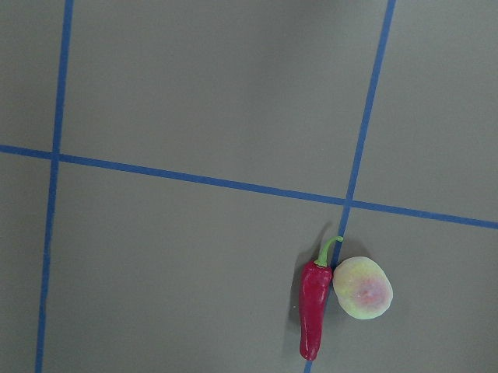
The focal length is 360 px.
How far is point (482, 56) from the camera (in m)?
0.481
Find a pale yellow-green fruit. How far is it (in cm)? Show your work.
Pixel: (362, 285)
Endpoints: (351, 258), (373, 317)
Size in pixels = √((373 - 351)² + (317 - 258)²) = 63 px
Real size ≈ 8.0 cm
Depth = focal length × real size / size in pixels = 360 × 8.0 / 63 = 45.7 cm
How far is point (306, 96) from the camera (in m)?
0.478
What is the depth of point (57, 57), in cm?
45.2
